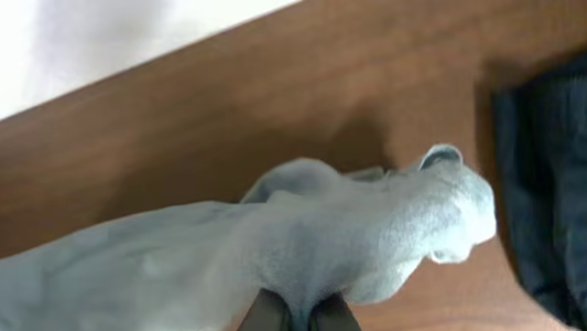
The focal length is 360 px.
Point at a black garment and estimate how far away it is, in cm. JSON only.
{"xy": [574, 120], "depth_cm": 29.6}
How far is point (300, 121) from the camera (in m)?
0.43
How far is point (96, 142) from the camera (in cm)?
51.4
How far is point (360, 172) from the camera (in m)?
0.41
